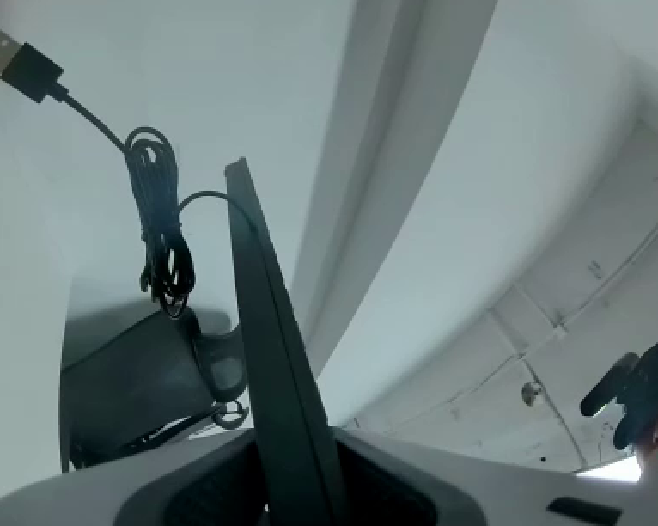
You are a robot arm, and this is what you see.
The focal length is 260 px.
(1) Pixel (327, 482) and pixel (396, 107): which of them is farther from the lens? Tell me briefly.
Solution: Comparing pixel (327, 482) with pixel (396, 107), the object at greater depth is pixel (396, 107).
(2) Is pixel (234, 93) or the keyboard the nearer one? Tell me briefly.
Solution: For pixel (234, 93) versus the keyboard, closer to the camera is the keyboard.
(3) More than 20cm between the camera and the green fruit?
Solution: No green fruit in view, so I can't say.
